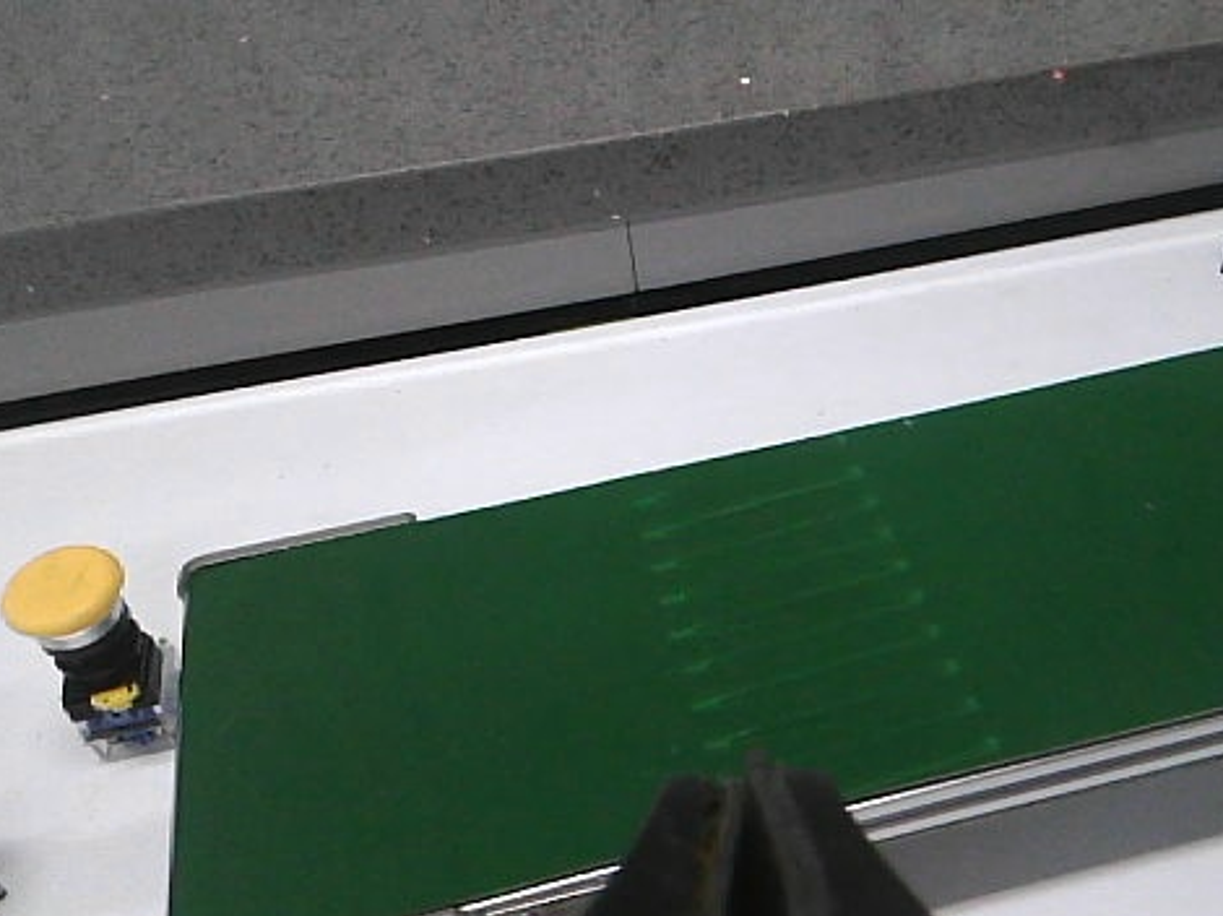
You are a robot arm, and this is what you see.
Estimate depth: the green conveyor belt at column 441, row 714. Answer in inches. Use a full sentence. From where the picture was taken, the green conveyor belt at column 441, row 714 is about 15.1 inches away.
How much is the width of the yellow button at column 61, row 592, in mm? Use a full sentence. The physical width of the yellow button at column 61, row 592 comes out to 37 millimetres.
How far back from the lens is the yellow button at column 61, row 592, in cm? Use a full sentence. From the lens, the yellow button at column 61, row 592 is about 42.2 centimetres away.
